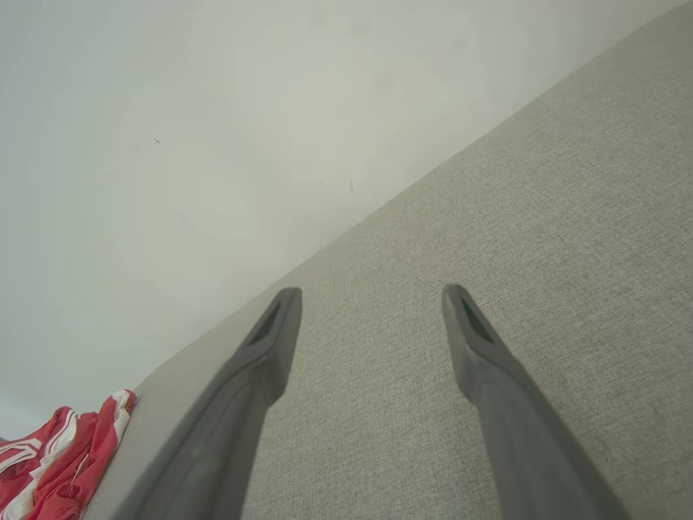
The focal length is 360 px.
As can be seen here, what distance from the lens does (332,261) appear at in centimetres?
40.7

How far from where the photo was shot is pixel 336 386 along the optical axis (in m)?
0.249

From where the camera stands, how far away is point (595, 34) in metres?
0.445

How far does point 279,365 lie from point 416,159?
0.521 metres

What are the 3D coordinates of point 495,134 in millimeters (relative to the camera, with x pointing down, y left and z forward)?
(-131, -156, 359)

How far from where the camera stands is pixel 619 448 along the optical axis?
0.382 ft

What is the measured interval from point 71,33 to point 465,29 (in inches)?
21.09

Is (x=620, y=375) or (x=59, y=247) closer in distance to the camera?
(x=620, y=375)

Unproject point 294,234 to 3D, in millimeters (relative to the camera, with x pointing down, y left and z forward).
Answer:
(-45, 89, 644)

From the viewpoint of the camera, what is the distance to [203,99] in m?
0.545

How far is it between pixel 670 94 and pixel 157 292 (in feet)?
2.669

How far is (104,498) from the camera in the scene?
1.291 ft

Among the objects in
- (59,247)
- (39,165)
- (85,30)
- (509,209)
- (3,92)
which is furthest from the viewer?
(59,247)

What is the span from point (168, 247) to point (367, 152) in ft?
1.325

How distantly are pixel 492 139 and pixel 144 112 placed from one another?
50.4cm

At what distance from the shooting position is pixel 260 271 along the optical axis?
0.692m

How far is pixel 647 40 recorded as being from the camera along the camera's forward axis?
29.5cm

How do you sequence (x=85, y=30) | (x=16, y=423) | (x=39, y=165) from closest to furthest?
(x=85, y=30) < (x=39, y=165) < (x=16, y=423)

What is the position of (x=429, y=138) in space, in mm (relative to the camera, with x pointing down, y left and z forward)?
(-186, -128, 539)

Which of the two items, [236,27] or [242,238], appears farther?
[242,238]

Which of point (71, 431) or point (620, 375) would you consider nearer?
point (620, 375)

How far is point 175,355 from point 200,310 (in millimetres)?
186

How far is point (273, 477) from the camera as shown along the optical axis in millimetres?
232
